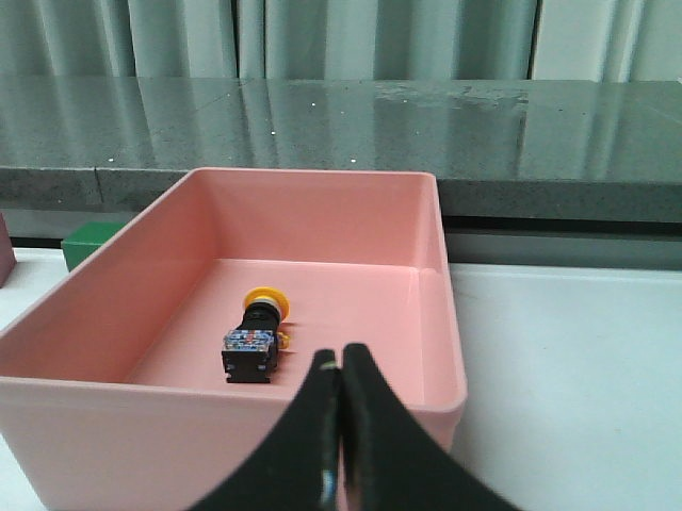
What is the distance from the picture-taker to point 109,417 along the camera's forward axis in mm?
250

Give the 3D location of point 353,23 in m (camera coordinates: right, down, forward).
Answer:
(0.030, -0.418, 1.004)

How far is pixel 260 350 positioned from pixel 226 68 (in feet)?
2.662

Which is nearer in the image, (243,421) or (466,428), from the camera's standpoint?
(243,421)

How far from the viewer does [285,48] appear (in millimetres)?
1020

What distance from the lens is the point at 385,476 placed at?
0.067m

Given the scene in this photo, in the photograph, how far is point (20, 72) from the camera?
108.4 centimetres

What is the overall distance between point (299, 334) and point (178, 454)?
189 millimetres

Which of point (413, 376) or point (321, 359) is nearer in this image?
point (321, 359)

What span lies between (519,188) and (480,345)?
0.170m

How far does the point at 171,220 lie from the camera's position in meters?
0.467

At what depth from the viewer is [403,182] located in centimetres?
51.0

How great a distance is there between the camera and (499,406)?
0.366m

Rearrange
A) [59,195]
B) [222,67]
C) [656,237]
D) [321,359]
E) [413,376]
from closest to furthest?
[321,359], [413,376], [656,237], [59,195], [222,67]

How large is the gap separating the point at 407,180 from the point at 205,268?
0.223m

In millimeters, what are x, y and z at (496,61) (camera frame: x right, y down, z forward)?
(316, -363, 1054)

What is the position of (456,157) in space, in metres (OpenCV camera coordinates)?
(0.132, -0.096, 0.583)

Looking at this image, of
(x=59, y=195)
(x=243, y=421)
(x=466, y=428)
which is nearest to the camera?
(x=243, y=421)

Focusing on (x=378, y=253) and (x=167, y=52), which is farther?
(x=167, y=52)

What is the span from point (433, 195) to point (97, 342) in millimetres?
293

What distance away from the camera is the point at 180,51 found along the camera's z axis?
1074mm

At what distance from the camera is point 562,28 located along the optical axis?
3.329 ft

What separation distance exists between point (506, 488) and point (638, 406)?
128mm
